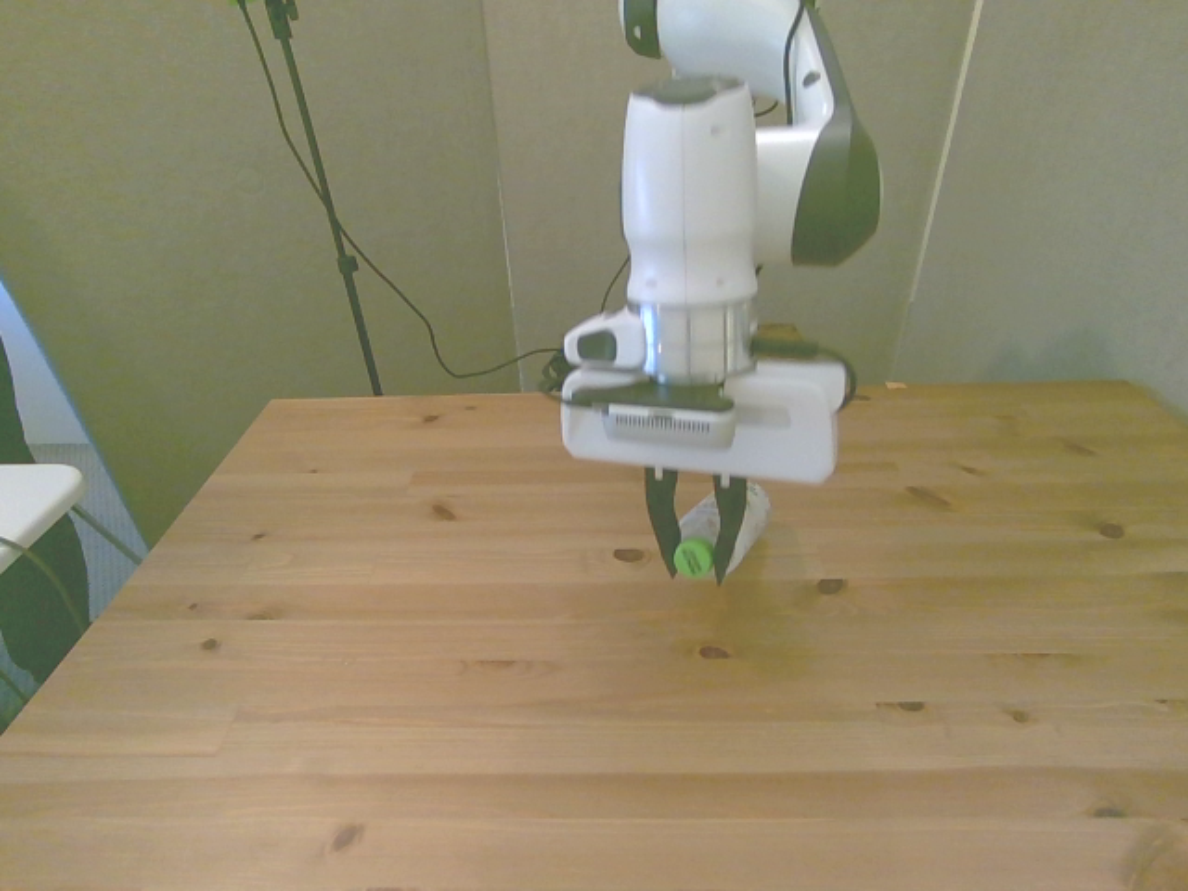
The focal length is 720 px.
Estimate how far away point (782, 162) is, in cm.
49.4
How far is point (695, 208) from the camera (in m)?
0.431
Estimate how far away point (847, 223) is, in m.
0.493
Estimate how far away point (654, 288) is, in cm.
46.0
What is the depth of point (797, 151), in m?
0.495
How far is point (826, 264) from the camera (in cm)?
52.3
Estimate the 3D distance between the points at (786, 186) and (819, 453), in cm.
18.3
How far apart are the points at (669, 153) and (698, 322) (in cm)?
10.1
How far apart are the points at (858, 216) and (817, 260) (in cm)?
4.1
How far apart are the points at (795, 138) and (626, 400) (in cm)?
21.5
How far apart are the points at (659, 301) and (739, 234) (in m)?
0.063
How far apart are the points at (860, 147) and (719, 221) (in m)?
0.136
